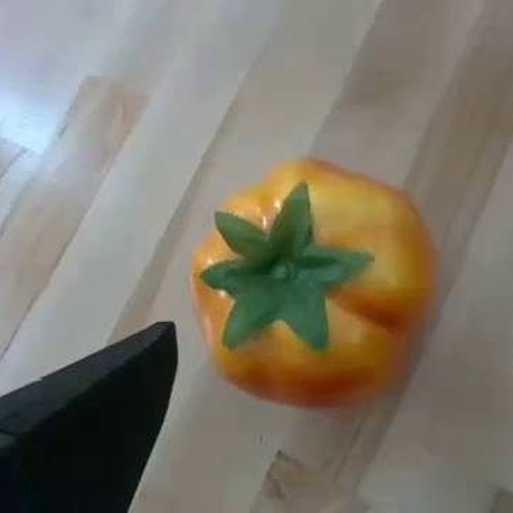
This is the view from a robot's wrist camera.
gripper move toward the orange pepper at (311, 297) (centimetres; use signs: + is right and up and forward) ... [-1.0, 0.4, 1.7]
